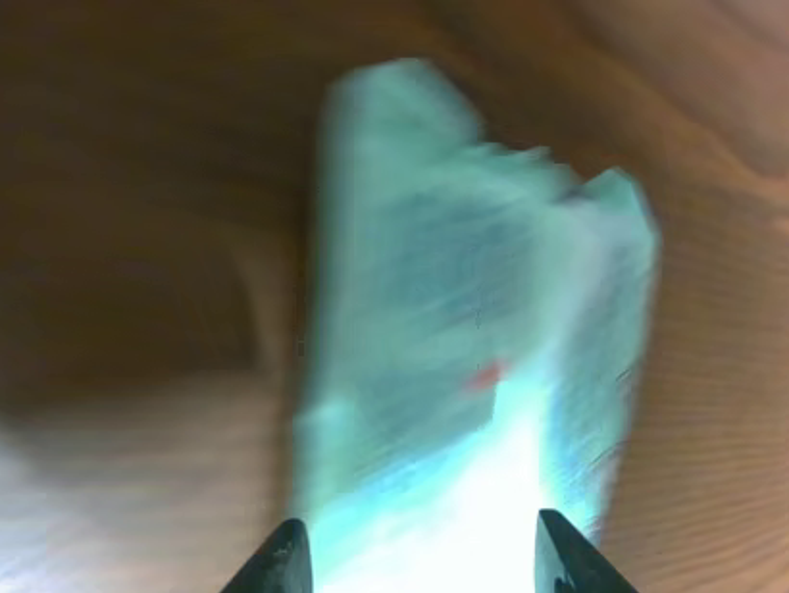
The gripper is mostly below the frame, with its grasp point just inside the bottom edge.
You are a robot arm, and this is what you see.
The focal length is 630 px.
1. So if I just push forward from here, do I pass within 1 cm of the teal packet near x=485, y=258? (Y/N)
N
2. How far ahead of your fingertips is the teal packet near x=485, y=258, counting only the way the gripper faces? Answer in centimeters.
6.6
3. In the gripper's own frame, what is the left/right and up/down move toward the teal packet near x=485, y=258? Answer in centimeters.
right: 1.7 and up: 2.9
